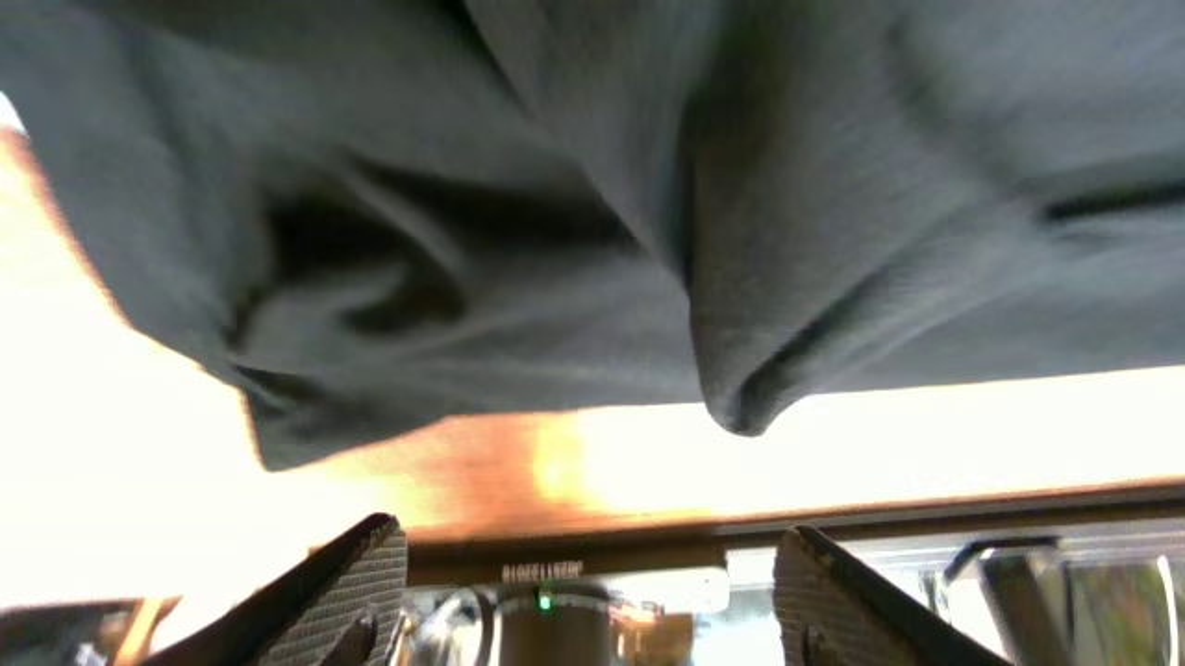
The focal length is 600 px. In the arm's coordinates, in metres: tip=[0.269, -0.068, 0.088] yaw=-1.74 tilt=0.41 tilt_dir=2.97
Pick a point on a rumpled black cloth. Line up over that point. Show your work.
Rumpled black cloth: pixel (611, 204)
Spot straight below the gripper: (594, 183)
Error right in the image: about 0.004 m
Error up in the image: about -0.008 m
Image right, in the arm's axes = (cos(yaw), sin(yaw)) = (cos(-1.74), sin(-1.74)) = (-0.168, -0.986)
Image up, in the arm's axes = (-sin(yaw), cos(yaw)) = (0.986, -0.168)
Move = error right * image right + error up * image up = 0.004 * (-0.168, -0.986) + (-0.008) * (0.986, -0.168) = (-0.009, -0.003) m
Goal = tip + move = (0.269, -0.068) + (-0.009, -0.003) = (0.260, -0.071) m
Distance to move = sqrt((-0.009)^2 + (-0.003)^2) = 0.009 m
Lined up already (within 0.02 m)? 0.009 < 0.02, so yes
